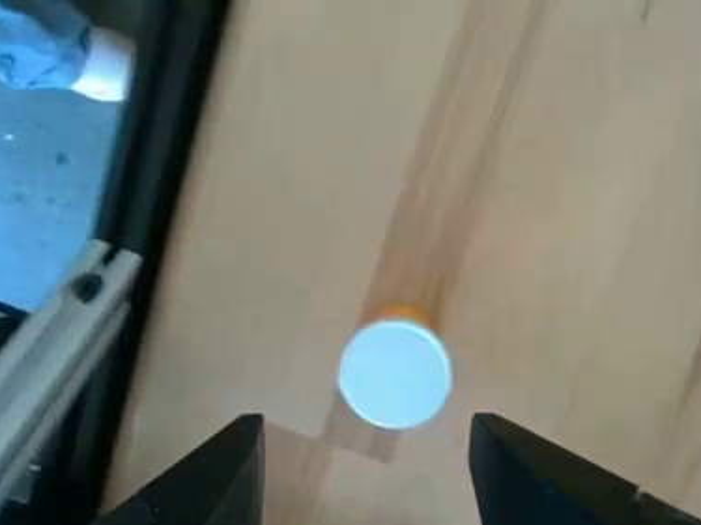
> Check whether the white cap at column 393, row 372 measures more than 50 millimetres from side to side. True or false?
False.
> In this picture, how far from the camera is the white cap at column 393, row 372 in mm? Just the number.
144
